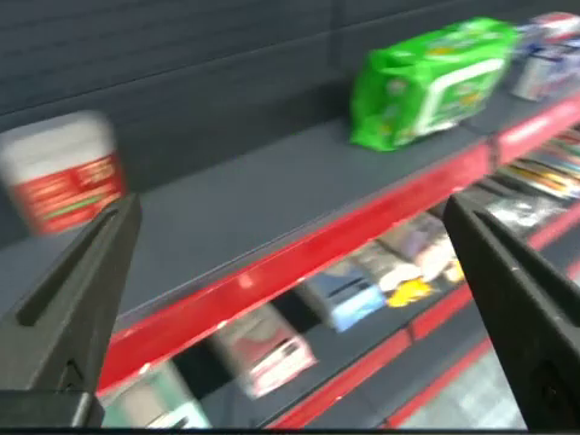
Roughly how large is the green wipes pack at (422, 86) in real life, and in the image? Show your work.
Real size ≈ 18.6 cm
Endpoints: (352, 110), (508, 58)
Size in pixels = sqrt((508 - 352)^2 + (110 - 58)^2) = 164 px
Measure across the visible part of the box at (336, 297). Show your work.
Real size ≈ 12.4 cm
Endpoints: (315, 311), (368, 278)
Size in pixels = sqrt((368 - 315)^2 + (311 - 278)^2) = 62 px
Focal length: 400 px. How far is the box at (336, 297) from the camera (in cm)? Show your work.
Depth = focal length * real size / size in pixels = 400 * 12.4 / 62 = 80.0 cm
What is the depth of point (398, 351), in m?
0.78
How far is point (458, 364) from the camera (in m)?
1.13
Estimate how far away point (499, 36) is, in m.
0.46
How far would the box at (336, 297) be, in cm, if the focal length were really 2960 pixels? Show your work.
Depth = focal length * real size / size in pixels = 2960 * 12.4 / 62 = 592.0 cm
